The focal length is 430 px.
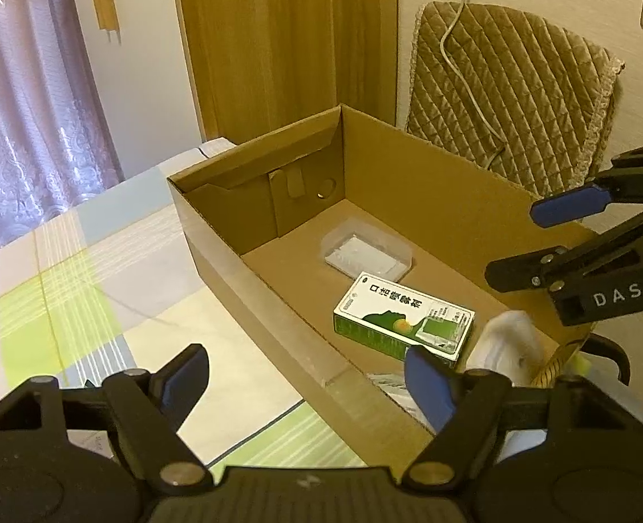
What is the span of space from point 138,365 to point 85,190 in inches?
48.12

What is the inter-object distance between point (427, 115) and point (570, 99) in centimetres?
31.0

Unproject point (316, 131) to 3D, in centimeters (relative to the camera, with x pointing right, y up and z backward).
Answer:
(-0.5, 13.5, -43.2)

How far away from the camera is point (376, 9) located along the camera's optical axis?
29.46 inches

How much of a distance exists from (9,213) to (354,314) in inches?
53.73

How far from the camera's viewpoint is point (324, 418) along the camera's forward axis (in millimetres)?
320

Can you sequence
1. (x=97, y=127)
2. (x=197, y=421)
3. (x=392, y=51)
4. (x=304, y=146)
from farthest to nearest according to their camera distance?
1. (x=97, y=127)
2. (x=392, y=51)
3. (x=304, y=146)
4. (x=197, y=421)

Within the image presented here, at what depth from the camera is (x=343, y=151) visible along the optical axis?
46.9 cm

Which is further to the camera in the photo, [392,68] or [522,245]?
[392,68]

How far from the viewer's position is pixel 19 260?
48.2cm

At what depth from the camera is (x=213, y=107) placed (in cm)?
64.6

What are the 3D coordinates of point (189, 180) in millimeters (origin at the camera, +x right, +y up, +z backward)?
(-118, 73, -367)

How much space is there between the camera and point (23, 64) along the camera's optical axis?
3.097 feet

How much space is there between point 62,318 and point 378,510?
18.12 inches

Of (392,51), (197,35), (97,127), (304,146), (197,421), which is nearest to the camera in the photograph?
(197,421)

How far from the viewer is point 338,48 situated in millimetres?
746

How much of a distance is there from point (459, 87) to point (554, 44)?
8.40 inches

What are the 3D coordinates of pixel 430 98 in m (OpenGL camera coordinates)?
(0.217, 0.321, -0.787)

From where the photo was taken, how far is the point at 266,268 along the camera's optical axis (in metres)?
0.447

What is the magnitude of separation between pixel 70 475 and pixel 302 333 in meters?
0.191

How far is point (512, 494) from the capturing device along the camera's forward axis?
0.053m

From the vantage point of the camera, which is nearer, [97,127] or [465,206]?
[465,206]

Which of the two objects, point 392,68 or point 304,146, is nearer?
point 304,146
